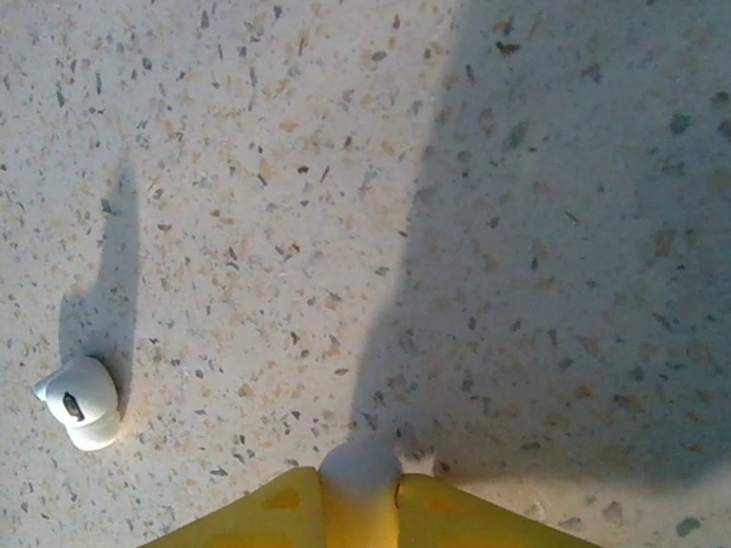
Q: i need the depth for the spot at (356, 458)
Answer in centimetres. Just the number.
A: 8.9
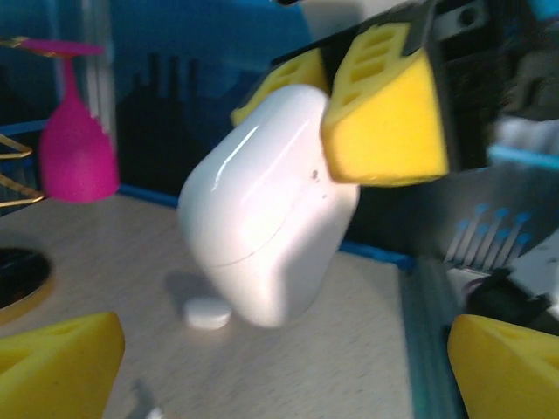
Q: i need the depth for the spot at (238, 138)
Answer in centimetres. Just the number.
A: 7.5
